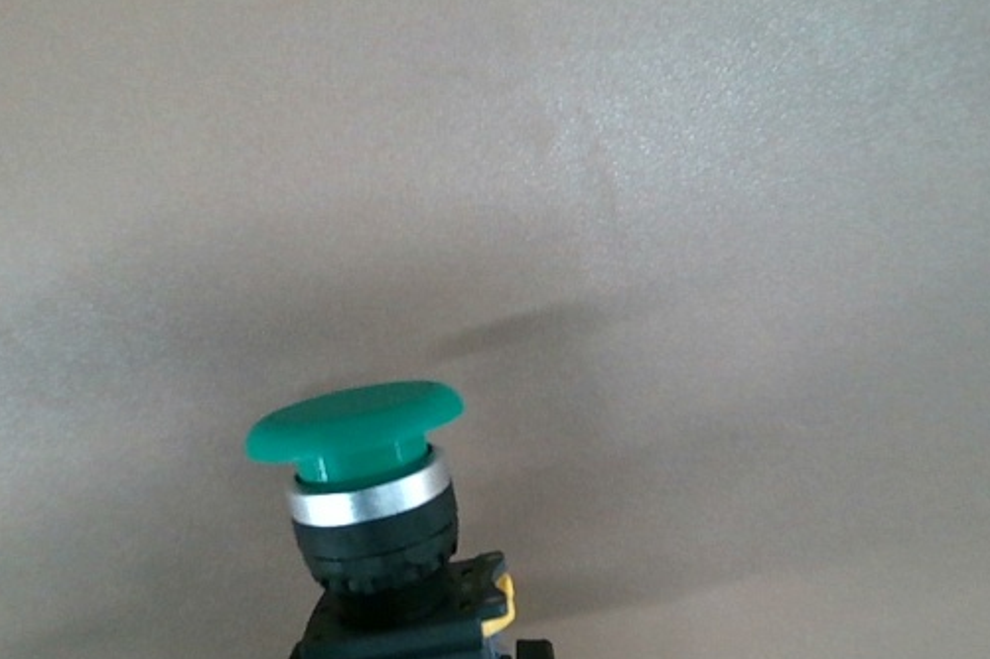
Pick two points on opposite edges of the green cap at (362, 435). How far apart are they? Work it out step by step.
Real span ~ 3.7 cm
Edges: (247, 452), (449, 423)
Span in the image = sqrt((449 - 247)**2 + (452 - 423)**2) = 204 px
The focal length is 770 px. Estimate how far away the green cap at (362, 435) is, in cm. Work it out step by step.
Distance = focal length * real span / span in the image = 770 * 3.7 / 204 = 14.0 cm
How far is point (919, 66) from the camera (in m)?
0.164
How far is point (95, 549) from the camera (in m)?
0.195
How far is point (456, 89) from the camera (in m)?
0.168
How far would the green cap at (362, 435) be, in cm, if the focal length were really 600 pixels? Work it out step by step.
Distance = focal length * real span / span in the image = 600 * 3.7 / 204 = 10.9 cm
